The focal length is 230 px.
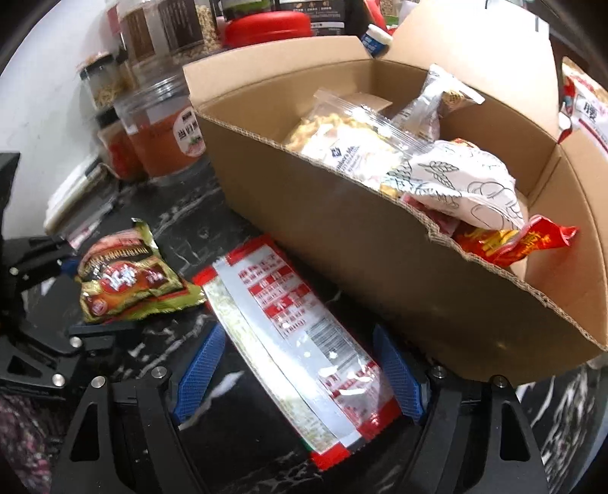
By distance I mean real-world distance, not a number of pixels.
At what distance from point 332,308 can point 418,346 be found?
54 millimetres

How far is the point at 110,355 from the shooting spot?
119 millimetres

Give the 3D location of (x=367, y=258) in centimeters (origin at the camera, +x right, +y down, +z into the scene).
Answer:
(2.5, 0.0, 8.3)

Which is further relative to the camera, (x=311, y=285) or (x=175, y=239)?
(x=175, y=239)

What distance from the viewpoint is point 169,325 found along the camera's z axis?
0.131 metres

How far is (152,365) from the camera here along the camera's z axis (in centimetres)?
11.6

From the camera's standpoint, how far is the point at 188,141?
7.55 inches

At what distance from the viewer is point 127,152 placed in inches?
7.89

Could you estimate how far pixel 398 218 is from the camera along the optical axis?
0.057 meters

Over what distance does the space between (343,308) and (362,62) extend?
261 mm

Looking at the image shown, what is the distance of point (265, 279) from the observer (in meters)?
0.135

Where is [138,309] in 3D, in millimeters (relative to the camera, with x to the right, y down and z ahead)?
(-98, 30, 117)

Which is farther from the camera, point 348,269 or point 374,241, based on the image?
point 348,269

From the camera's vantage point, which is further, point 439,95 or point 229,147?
point 439,95

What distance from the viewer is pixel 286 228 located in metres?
0.123

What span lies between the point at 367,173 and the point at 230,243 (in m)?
0.106

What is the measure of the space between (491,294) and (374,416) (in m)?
0.078
